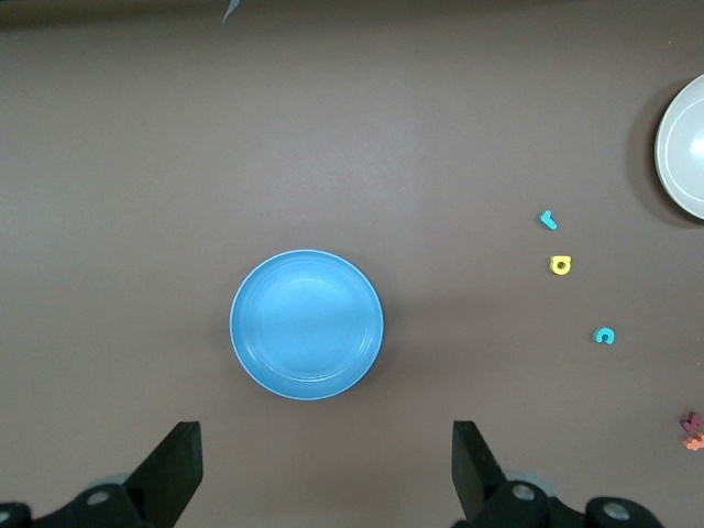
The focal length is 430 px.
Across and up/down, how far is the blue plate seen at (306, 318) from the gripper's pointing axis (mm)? left 56 millimeters, down 40 millimeters
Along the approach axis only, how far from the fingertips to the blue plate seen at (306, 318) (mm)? 404 millimeters
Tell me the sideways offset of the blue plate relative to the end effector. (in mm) left 56 millimeters
